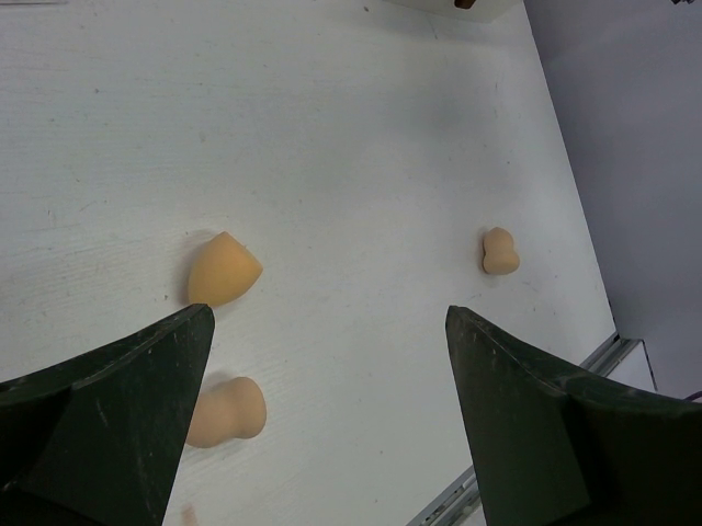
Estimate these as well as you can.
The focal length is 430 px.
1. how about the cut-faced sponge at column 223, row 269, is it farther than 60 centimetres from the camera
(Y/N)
N
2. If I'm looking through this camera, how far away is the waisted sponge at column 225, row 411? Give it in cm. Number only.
25.9
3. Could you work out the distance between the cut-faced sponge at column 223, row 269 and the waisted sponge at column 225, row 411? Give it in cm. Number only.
8.7
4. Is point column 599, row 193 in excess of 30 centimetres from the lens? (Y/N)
Y
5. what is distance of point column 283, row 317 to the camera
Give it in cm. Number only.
32.9
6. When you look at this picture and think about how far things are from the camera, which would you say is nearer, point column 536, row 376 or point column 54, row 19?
point column 536, row 376
